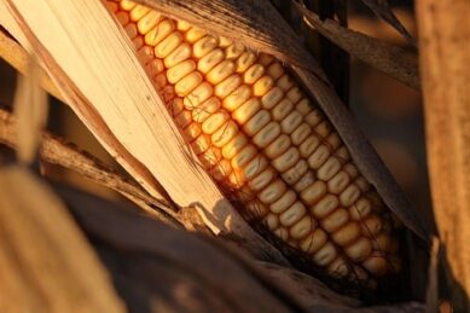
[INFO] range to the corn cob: 0.433 metres
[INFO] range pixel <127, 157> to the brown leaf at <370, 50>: 0.092 metres
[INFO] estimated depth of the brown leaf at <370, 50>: 0.428 metres
